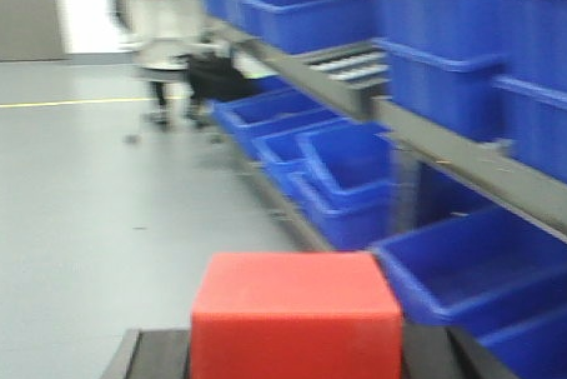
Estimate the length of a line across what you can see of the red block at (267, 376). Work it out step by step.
Real size: about 3.3 cm
Opposite edges: (190, 377), (399, 375)
Size in pixels = sqrt((399 - 190)^2 + (377 - 375)^2) = 209 px
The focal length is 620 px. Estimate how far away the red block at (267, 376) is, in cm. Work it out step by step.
Distance = focal length * real size / size in pixels = 620 * 3.3 / 209 = 9.8 cm
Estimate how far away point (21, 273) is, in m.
2.184
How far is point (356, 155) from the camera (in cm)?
212.2
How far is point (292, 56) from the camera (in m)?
2.089
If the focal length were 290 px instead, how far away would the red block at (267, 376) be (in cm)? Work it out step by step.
Distance = focal length * real size / size in pixels = 290 * 3.3 / 209 = 4.6 cm
